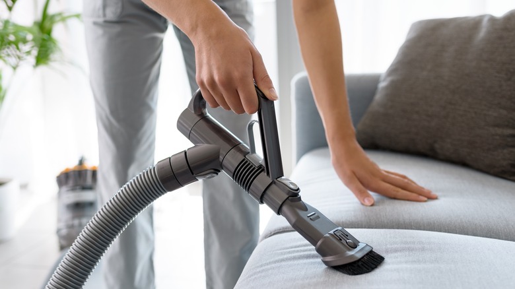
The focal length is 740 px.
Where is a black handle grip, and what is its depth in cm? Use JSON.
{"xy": [263, 130], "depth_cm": 98.4}
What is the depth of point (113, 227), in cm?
105.7
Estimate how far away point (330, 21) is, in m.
1.406
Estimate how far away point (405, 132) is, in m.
1.692
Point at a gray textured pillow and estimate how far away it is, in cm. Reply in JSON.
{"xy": [450, 94], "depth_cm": 162.4}
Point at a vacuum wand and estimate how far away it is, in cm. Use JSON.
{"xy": [276, 183], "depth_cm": 101.4}
